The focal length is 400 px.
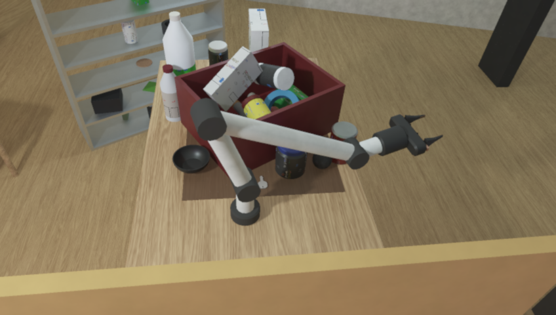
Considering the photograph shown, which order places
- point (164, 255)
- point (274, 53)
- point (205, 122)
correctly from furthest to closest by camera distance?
1. point (274, 53)
2. point (164, 255)
3. point (205, 122)

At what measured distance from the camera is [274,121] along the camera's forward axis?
3.558ft

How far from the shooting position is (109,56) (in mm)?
1985

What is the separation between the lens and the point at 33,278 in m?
0.372

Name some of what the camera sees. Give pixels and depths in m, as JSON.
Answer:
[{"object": "bottle", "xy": [170, 94], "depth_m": 1.215}, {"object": "box", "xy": [233, 79], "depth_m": 1.130}, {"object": "bowl", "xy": [191, 158], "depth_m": 1.169}, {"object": "ball", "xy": [321, 161], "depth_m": 1.132}]

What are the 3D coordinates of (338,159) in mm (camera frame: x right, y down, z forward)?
(176, 7, 1169)

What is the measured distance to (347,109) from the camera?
2.641m

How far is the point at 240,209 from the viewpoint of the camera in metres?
0.992

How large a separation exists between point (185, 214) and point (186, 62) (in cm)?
47.4

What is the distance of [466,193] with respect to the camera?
7.085 feet

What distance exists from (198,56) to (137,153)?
658 mm

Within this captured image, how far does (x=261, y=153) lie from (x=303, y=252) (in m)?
0.311

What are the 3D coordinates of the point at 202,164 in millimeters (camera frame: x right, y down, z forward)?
(-214, 20, 1152)

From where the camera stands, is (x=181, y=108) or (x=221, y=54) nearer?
(x=181, y=108)

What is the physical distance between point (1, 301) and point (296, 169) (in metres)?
0.804

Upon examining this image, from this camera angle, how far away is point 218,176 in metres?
1.130

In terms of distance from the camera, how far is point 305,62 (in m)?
1.281

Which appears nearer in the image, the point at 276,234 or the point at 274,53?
the point at 276,234
